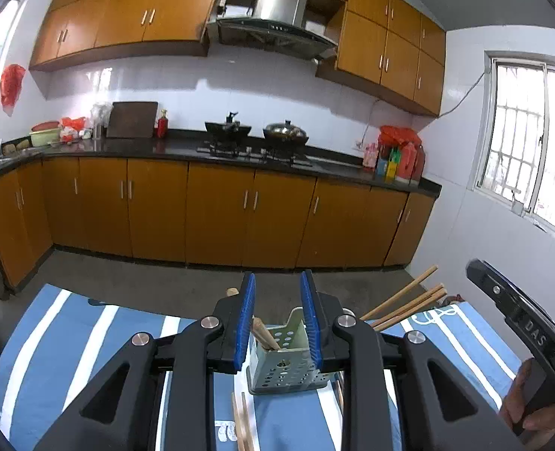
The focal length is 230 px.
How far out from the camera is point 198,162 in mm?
1205

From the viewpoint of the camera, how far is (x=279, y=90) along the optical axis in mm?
1620

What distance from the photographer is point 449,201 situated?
1.547m

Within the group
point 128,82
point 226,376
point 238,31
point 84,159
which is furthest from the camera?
point 128,82

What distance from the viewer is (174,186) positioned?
1230 mm

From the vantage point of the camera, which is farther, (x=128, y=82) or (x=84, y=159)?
(x=128, y=82)

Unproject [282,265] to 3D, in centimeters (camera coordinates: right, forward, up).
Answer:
(3.9, 163.6, -28.3)

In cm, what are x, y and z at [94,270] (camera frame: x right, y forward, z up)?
(-122.6, 118.0, -31.5)

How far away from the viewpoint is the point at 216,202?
52.39 inches

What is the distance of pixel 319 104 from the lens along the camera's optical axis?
1.729 metres

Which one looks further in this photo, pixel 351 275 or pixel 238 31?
pixel 351 275

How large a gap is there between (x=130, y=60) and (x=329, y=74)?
1.620 m

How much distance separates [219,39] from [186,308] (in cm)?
183.3

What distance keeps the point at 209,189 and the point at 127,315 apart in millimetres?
1014

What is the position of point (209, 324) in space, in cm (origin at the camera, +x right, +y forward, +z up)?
(-2.6, 8.0, -3.8)

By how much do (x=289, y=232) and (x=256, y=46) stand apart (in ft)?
4.691

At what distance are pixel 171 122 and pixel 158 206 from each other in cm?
75.4

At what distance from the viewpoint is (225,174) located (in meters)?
1.271

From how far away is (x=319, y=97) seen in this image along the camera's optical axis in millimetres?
1698

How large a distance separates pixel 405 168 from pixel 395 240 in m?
0.617

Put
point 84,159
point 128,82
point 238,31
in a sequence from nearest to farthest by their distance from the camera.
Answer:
point 84,159 < point 238,31 < point 128,82

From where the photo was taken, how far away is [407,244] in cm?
182.9
